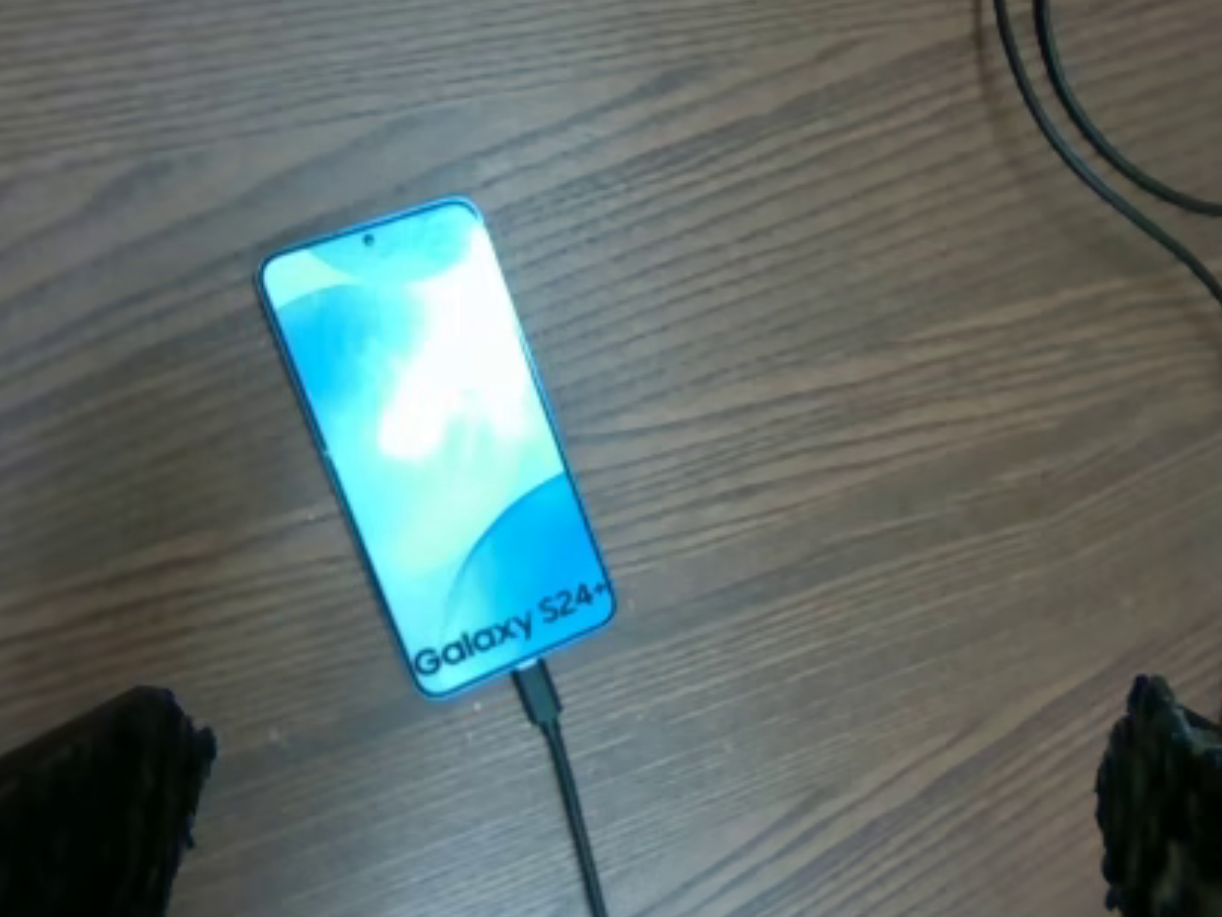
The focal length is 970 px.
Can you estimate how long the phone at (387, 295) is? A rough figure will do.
~16 cm.
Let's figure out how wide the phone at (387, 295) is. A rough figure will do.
~7 cm.
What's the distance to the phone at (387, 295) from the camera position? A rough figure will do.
~32 cm.
